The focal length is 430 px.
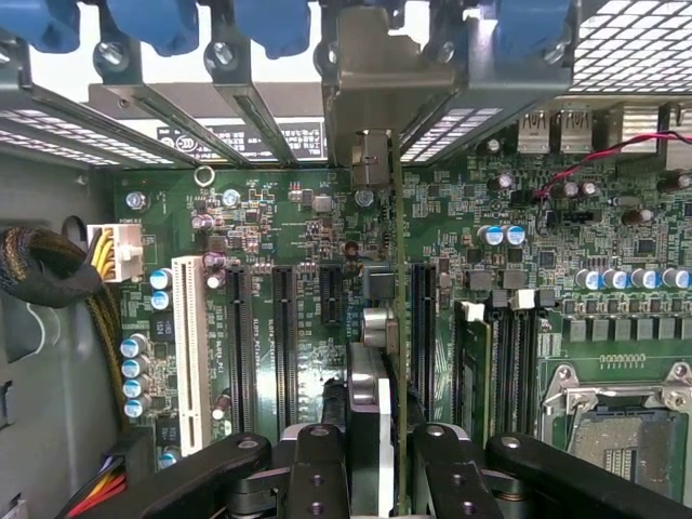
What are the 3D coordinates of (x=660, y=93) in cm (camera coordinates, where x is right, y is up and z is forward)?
(11.3, 6.1, 15.1)

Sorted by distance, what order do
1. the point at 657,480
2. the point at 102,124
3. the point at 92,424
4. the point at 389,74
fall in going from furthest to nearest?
the point at 657,480 > the point at 92,424 > the point at 102,124 > the point at 389,74

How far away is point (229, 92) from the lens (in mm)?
85

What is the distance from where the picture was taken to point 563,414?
7.80 inches

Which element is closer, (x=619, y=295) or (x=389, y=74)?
(x=389, y=74)

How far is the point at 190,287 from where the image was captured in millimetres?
177

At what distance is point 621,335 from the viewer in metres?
0.191

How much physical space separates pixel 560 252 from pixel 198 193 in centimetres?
16.4

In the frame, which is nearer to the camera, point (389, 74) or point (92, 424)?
point (389, 74)

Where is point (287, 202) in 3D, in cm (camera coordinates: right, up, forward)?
(-2.6, 2.7, 18.8)

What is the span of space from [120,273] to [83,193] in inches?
1.60

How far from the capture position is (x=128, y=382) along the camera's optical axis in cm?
18.2

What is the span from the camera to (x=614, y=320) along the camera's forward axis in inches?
7.51

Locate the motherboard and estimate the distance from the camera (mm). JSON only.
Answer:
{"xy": [280, 215], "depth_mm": 188}

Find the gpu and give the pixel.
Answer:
(381, 324)

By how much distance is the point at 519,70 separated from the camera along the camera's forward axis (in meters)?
0.079

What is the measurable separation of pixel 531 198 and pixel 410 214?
0.164ft

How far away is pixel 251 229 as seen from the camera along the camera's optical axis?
188mm

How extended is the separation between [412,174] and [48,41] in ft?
0.465
